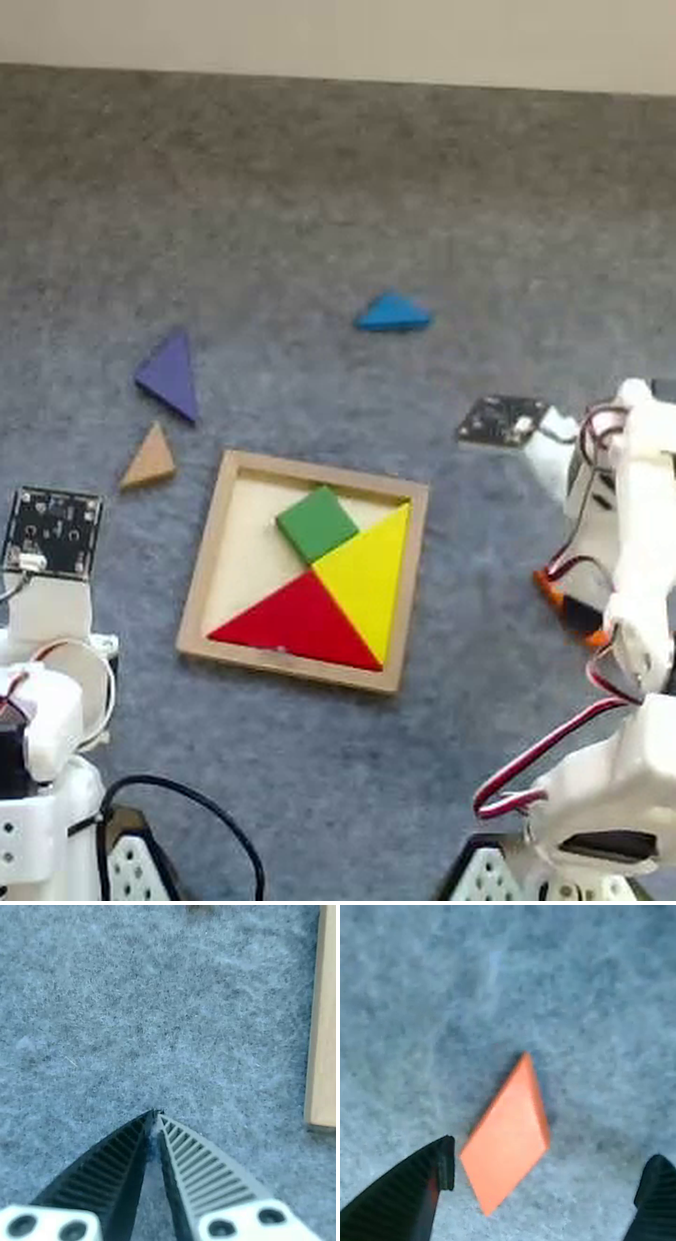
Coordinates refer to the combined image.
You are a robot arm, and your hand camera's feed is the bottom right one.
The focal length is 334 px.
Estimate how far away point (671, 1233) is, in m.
0.080
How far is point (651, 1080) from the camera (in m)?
0.107
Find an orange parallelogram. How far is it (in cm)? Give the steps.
Location: (508, 1135)
Endpoints: (481, 1118), (541, 1157)
Size in pixels = sqrt((541 - 481)^2 + (1157 - 1118)^2) = 72 px
True size: about 2.5 cm
Distance from the camera = focal length * true size / size in pixels = 334 * 2.5 / 72 = 11.6 cm
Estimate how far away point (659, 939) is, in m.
0.089
